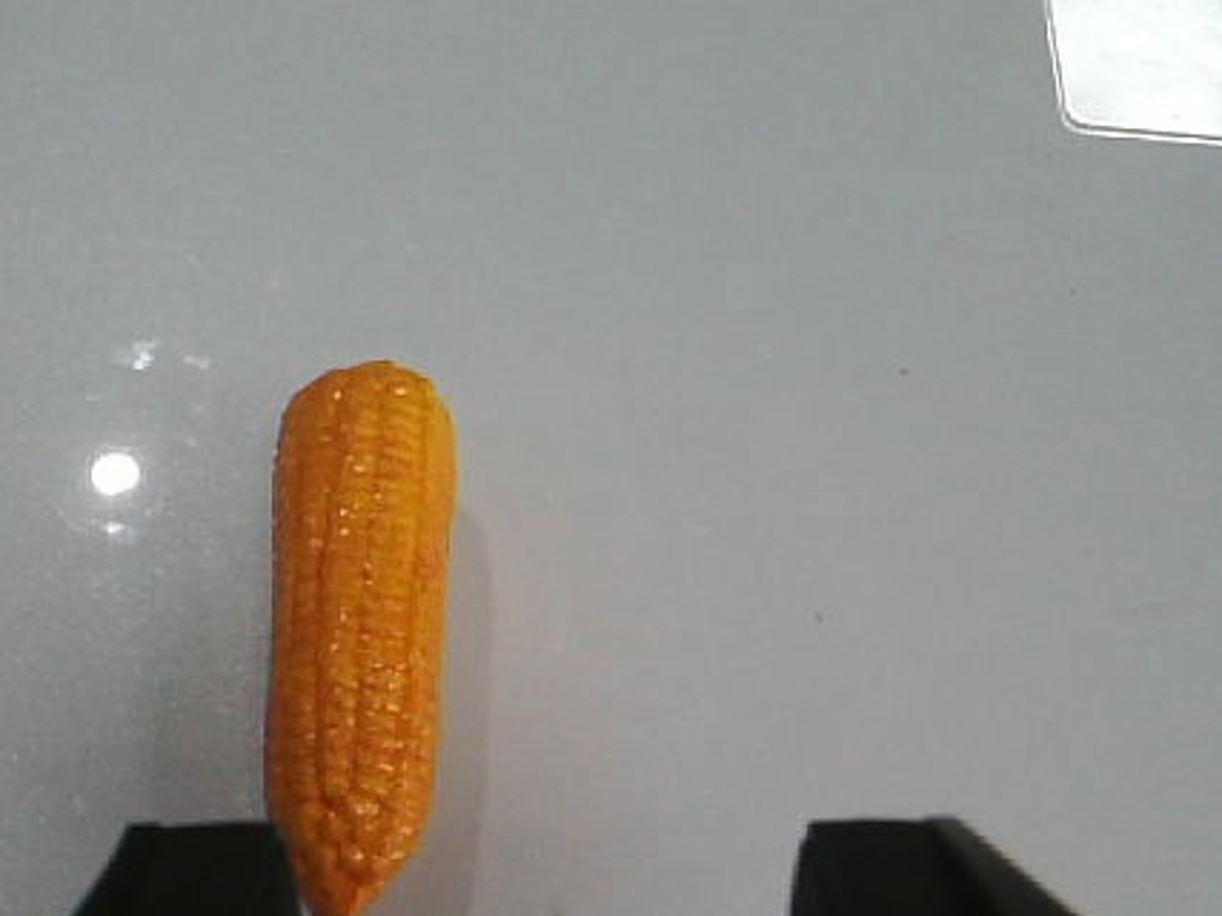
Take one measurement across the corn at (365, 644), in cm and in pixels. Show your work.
True size ≈ 3.9 cm
Edges: (272, 641), (441, 647)
Size in pixels = √((441 − 272)² + (647 − 641)²) = 169 px
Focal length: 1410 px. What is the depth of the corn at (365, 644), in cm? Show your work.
Distance = focal length × true size / size in pixels = 1410 × 3.9 / 169 = 32.5 cm
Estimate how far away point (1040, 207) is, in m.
0.44
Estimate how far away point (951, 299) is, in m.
0.42
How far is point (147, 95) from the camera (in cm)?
44.2
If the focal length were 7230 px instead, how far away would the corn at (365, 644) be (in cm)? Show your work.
Distance = focal length × true size / size in pixels = 7230 × 3.9 / 169 = 166.8 cm
